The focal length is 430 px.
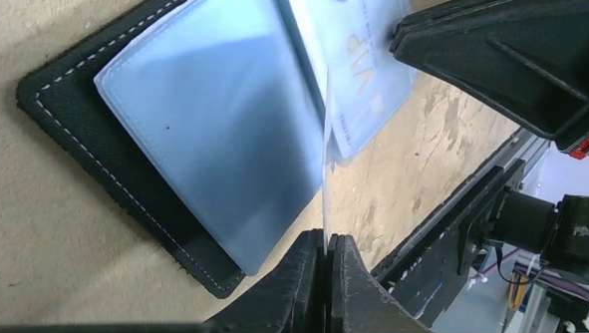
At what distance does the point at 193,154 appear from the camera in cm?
13.8

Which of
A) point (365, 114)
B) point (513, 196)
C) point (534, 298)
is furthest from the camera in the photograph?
point (534, 298)

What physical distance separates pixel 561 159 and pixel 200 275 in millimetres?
717

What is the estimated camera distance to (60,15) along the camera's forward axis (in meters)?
0.110

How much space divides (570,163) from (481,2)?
0.648 meters

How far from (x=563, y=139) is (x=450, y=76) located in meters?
0.057

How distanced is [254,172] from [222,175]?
14 mm

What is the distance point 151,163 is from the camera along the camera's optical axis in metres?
0.128

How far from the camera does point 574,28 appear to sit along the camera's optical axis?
0.499 ft

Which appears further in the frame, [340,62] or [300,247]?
[340,62]

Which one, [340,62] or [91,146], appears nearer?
[91,146]

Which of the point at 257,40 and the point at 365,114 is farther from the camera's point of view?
the point at 365,114

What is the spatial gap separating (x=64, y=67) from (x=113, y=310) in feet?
0.262

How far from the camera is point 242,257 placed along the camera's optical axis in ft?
0.554

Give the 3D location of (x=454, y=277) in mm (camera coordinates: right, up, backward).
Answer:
(173, -120, -445)

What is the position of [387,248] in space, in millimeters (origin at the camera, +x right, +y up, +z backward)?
(67, -59, -304)

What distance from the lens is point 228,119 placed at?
143 millimetres

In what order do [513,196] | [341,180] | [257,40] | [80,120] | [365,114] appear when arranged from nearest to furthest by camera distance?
[80,120] → [257,40] → [365,114] → [341,180] → [513,196]

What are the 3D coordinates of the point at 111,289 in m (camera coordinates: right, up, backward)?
(-0.057, -0.039, -0.144)

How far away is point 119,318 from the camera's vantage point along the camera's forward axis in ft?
0.489

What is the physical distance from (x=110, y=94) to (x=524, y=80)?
0.157 m

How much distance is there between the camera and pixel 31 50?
108 mm

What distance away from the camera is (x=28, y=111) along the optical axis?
0.107 metres
